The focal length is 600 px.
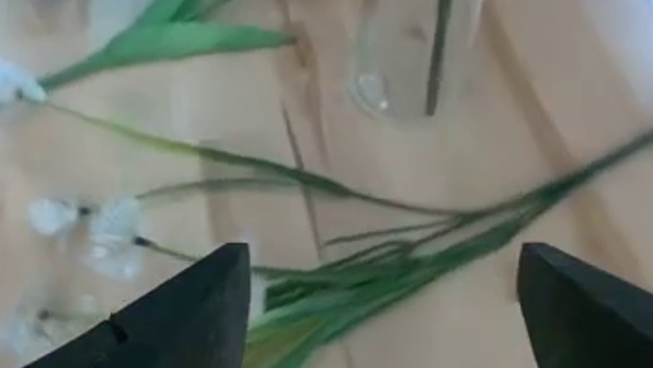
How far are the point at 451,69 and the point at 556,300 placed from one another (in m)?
0.24

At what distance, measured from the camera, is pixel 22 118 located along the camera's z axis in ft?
0.95

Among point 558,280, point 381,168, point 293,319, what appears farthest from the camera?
point 381,168

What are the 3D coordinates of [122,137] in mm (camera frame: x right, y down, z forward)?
(-97, -23, 287)

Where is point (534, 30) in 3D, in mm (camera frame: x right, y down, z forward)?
(117, -86, 328)

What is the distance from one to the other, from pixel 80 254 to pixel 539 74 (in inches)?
9.63

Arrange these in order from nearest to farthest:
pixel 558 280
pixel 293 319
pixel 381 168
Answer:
pixel 558 280, pixel 293 319, pixel 381 168

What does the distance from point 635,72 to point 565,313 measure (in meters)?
0.28

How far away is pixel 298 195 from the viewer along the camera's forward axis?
10.89 inches

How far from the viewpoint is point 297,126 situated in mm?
294

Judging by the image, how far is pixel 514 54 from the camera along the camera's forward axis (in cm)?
32.0

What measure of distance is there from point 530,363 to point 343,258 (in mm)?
90

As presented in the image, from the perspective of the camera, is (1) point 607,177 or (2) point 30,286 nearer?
(2) point 30,286

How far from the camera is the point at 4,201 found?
0.27 meters

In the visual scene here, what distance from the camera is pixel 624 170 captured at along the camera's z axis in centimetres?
29.1

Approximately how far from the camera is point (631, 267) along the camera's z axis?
268mm

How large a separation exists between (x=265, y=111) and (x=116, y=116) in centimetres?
7.2

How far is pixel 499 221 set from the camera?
27.5 cm

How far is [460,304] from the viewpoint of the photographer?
0.843 ft

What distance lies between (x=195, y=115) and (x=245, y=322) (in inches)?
8.15

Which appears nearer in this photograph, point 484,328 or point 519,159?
point 484,328

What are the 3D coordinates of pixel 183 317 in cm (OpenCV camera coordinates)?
(-1.8, 1.7, 7.7)

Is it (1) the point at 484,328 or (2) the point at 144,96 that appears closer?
(1) the point at 484,328
